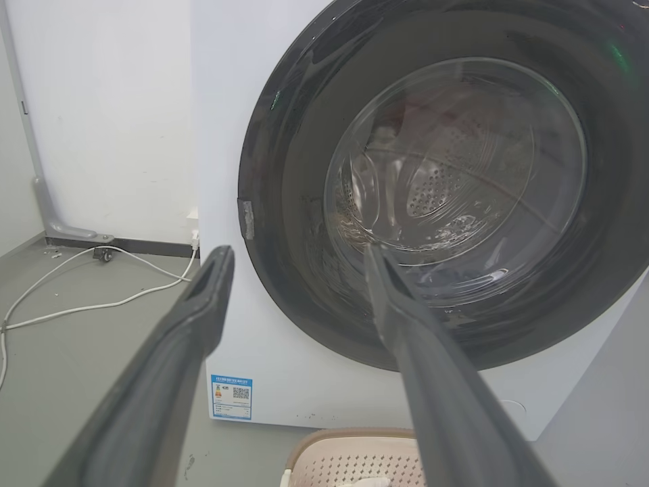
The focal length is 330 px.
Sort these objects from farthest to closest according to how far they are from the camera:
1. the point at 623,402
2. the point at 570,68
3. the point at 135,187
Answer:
1. the point at 135,187
2. the point at 623,402
3. the point at 570,68

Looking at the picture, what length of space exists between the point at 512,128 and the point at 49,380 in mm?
967

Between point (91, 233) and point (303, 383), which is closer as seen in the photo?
point (303, 383)

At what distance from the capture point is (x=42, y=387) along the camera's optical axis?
2.149 ft

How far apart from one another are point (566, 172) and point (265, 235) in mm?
367

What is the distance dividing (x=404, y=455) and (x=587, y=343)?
0.34 m

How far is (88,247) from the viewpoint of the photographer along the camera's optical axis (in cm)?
111.1

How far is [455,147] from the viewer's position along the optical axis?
1.386ft

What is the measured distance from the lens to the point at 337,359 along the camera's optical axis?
0.53 m

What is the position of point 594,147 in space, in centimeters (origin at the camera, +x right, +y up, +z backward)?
(29.8, 10.7, -36.8)

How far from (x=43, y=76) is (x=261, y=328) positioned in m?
0.99

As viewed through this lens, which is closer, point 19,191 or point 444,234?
point 444,234

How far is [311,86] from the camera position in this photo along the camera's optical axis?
326 millimetres

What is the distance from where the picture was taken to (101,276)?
1.01m

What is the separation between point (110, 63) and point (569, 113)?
1044 mm

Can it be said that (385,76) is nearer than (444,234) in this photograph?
Yes

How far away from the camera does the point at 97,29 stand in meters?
0.80

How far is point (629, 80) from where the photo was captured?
12.61 inches

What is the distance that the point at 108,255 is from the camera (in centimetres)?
109.7

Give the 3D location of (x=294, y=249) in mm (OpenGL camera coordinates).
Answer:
(-38, -8, -411)

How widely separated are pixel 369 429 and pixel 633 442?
2.021 ft

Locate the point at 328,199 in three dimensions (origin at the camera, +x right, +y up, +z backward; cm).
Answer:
(0.4, 5.4, -40.9)

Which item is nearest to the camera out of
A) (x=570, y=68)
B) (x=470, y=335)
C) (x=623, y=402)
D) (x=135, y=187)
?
(x=570, y=68)
